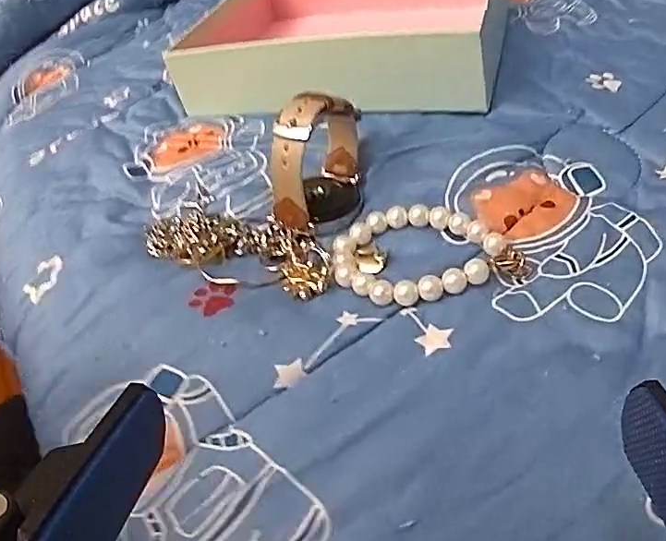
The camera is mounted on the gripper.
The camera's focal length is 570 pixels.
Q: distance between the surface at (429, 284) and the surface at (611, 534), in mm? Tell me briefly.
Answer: distance from the surface at (429, 284) to the surface at (611, 534) is roughly 113 millimeters
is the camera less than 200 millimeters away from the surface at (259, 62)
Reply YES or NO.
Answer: NO
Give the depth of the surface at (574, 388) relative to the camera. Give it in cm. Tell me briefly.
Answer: Along the camera's viewing axis, the surface at (574, 388) is 17.4 centimeters out.
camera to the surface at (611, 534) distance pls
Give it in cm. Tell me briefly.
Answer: Relative to the camera, the surface at (611, 534) sits at a depth of 13.6 centimeters.
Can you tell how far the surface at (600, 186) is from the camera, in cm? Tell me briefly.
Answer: The distance between the lens and the surface at (600, 186) is 23.8 centimeters.
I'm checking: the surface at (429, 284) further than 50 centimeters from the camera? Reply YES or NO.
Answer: NO
